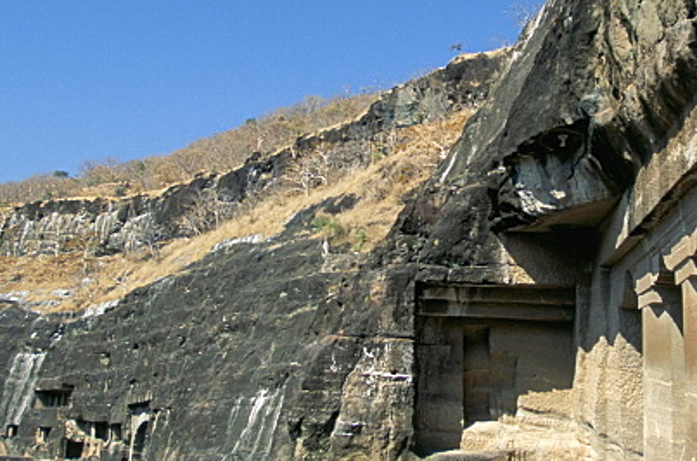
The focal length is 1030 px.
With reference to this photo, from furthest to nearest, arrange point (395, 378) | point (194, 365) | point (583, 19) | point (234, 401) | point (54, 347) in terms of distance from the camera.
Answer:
point (54, 347), point (194, 365), point (234, 401), point (395, 378), point (583, 19)

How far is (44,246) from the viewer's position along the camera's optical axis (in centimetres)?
6535

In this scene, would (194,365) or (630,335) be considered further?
(194,365)

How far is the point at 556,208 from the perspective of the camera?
13.1 meters

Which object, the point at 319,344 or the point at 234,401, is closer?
the point at 319,344

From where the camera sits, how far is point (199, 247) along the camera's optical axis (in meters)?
48.2

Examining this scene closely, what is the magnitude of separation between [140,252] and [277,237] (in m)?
26.4

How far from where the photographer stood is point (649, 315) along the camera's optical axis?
12.0m

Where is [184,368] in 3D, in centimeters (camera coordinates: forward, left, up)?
(3230, 491, -418)

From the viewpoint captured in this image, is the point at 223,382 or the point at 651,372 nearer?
the point at 651,372

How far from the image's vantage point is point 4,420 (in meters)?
47.7

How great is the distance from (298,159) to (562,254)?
3401 centimetres

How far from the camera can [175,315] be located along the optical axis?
117 feet

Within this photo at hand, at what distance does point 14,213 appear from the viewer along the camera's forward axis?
6838 centimetres

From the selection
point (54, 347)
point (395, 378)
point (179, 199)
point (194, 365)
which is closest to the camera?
point (395, 378)

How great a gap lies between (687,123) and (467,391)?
268 inches

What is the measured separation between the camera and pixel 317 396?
1417cm

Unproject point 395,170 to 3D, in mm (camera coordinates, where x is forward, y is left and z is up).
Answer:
(26053, -1212, 1536)

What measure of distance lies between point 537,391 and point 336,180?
2897 centimetres

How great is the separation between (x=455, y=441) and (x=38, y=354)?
36859mm

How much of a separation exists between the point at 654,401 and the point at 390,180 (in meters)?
14.4

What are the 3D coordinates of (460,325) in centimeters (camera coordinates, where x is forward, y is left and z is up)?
(1508, -166, -139)

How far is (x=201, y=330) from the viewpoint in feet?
107
